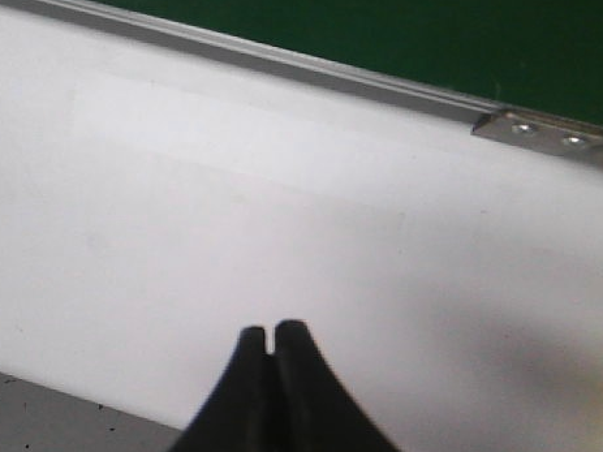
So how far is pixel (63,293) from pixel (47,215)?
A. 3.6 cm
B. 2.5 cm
A
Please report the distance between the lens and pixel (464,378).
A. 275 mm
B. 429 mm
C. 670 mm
A
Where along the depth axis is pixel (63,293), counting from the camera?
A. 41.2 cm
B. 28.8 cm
B
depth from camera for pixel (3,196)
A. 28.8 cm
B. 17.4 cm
A
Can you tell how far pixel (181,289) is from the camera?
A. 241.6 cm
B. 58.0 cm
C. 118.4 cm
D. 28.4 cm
D
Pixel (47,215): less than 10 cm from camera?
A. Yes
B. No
B
